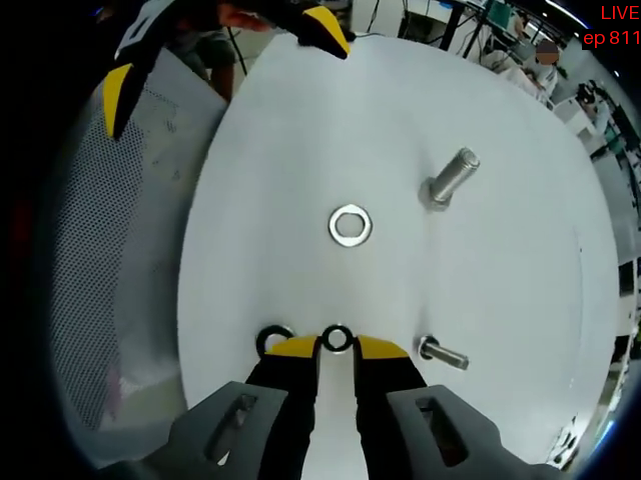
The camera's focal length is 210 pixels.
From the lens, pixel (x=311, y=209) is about 17.5 centimetres away.
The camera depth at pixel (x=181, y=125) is 16.5 centimetres.
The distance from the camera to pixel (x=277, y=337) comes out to 14.8 centimetres.
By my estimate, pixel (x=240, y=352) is 14.6 centimetres from the camera.
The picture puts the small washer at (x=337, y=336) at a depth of 13.1 centimetres.
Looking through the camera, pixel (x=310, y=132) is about 19.7 centimetres away.
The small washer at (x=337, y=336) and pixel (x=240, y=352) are 8.2 centimetres apart.
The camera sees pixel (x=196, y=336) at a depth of 14.8 centimetres.
